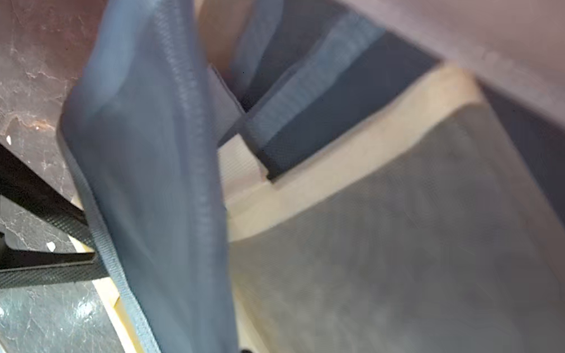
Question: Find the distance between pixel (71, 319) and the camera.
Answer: I'd say 0.231 meters.

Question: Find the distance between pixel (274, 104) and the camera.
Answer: I'd say 0.111 meters.

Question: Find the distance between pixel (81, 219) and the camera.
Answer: I'd say 0.143 meters.

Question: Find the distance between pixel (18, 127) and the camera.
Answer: I'd say 0.233 meters.

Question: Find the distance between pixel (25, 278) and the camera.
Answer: I'd say 0.150 meters.

